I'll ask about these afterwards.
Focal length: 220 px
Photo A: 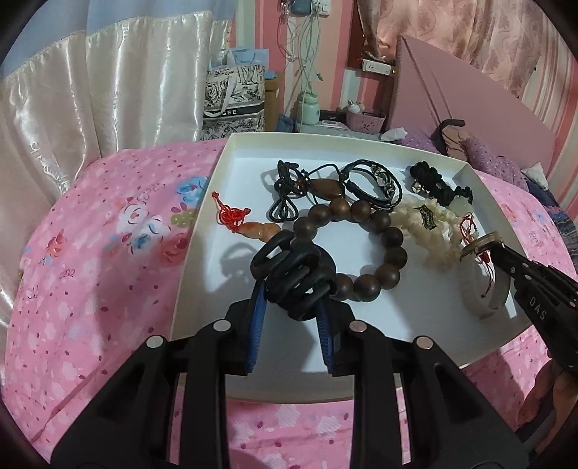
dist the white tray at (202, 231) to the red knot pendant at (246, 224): 4 centimeters
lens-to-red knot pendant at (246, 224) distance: 18 centimeters
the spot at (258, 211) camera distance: 20 centimeters
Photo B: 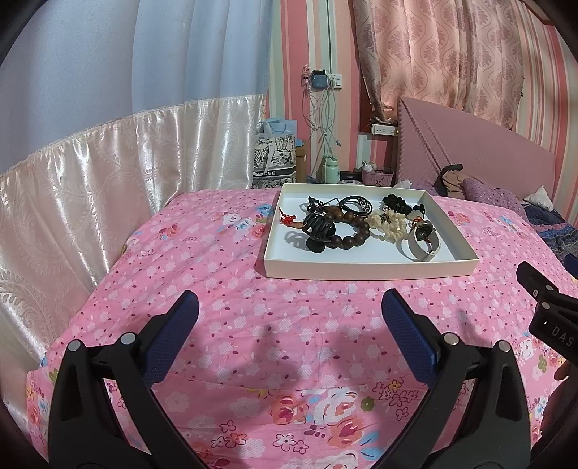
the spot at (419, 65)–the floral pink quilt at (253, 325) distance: 153 centimeters
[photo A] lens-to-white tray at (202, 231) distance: 15 centimeters
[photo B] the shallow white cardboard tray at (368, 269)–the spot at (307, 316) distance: 10 centimeters
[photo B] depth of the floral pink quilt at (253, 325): 24 centimeters
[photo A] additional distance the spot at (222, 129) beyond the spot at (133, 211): 51 centimeters
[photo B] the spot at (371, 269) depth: 28 centimeters
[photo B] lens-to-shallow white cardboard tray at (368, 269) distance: 28 centimeters
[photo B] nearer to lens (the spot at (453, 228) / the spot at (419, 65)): the spot at (453, 228)
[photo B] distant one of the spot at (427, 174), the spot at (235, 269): the spot at (427, 174)
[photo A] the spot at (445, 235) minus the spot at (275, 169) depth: -7 centimeters
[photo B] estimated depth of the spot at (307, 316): 25 centimeters
